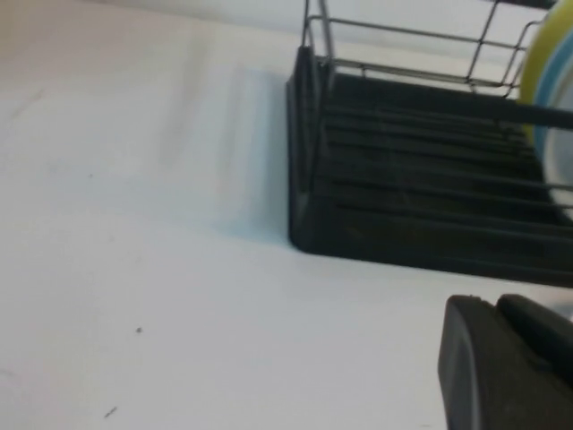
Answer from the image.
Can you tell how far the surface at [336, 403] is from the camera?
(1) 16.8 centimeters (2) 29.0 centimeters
2

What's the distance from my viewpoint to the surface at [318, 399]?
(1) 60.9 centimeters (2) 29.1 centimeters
2

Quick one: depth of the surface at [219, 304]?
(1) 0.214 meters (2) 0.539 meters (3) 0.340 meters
3

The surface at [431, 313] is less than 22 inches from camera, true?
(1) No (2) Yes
2

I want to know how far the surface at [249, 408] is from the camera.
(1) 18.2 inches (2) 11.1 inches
2

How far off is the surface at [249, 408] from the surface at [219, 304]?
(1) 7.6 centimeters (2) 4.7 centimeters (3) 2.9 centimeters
1

